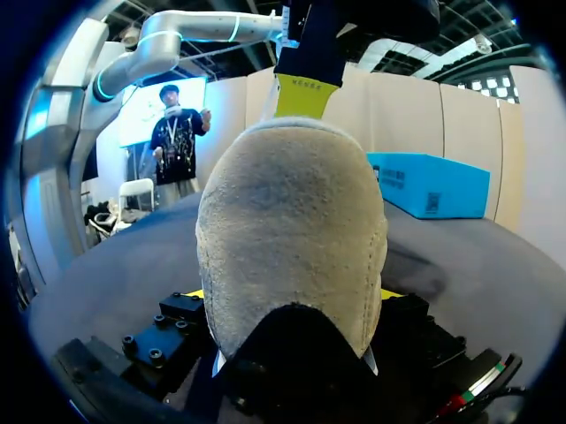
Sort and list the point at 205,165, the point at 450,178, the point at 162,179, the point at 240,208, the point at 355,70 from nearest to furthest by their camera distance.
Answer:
the point at 240,208
the point at 450,178
the point at 162,179
the point at 355,70
the point at 205,165

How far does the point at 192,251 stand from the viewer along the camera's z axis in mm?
218

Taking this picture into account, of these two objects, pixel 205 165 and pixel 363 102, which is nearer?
pixel 363 102

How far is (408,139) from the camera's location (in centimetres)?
151.0

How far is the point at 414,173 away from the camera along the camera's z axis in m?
0.35

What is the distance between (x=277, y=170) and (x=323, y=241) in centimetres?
2.8

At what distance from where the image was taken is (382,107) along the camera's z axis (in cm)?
149.9

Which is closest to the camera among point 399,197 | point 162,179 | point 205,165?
point 399,197

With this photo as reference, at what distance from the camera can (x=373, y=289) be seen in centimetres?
6.6

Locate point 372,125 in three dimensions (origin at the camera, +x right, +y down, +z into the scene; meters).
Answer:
(0.783, -0.926, 1.605)

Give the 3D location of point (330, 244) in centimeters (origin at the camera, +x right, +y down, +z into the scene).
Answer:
(1.2, 0.9, 6.0)

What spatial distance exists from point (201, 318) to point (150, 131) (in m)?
2.21

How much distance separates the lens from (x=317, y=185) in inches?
2.43

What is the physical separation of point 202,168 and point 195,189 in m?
0.50

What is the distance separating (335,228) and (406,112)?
2061mm

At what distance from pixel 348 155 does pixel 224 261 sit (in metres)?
0.06

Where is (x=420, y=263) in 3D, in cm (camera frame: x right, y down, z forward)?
(15.4, 5.7, 18.7)

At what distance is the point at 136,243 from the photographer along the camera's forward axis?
0.733 feet

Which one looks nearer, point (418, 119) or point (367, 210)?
point (367, 210)

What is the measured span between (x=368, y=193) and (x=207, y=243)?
6.3 centimetres

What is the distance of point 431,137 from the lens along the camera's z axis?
1410 millimetres

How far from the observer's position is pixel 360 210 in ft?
0.21

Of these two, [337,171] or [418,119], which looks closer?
[337,171]
